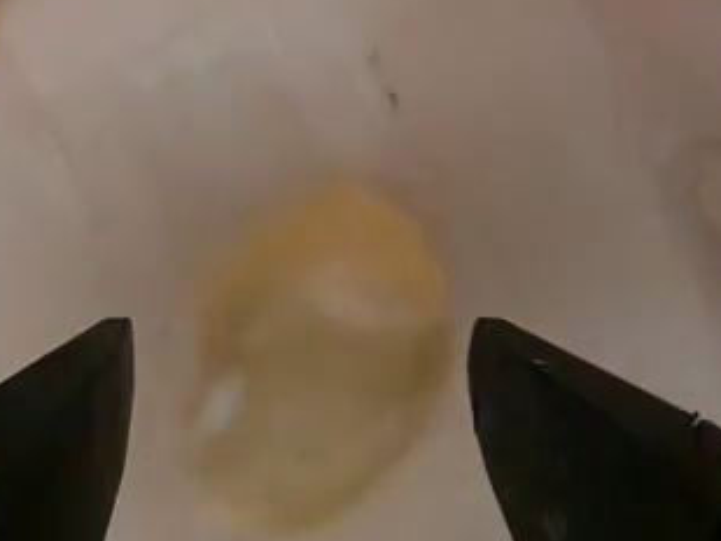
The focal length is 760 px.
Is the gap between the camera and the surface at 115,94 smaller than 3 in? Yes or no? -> no
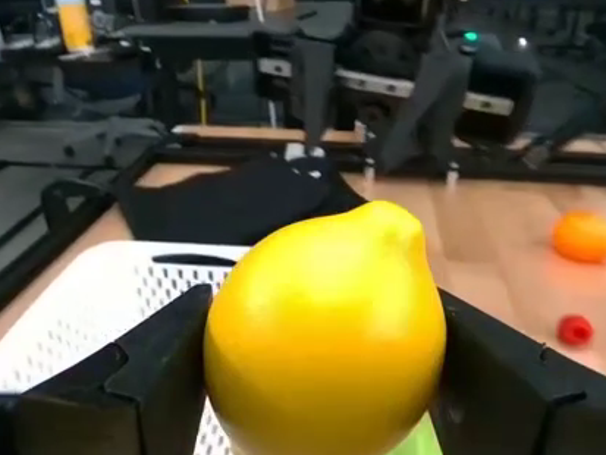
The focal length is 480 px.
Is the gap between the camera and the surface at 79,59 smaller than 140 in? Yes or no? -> yes
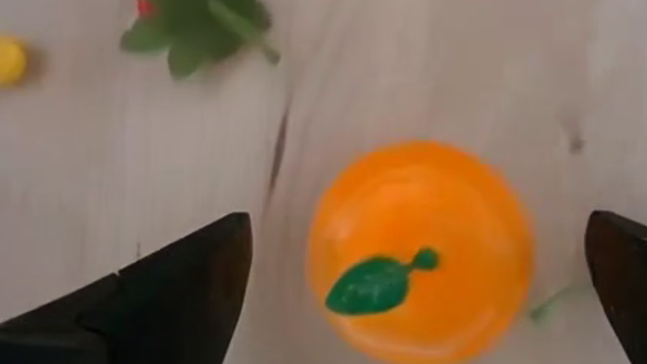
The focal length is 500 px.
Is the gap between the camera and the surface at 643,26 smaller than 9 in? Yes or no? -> yes
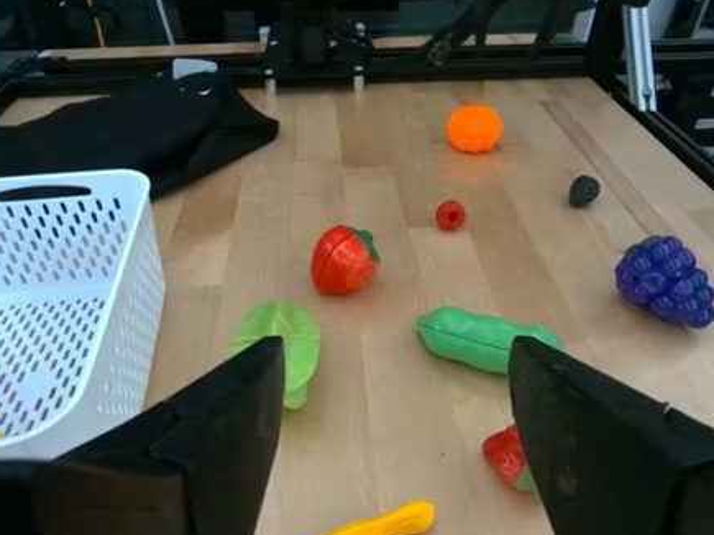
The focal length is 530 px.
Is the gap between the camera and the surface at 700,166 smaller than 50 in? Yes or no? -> yes
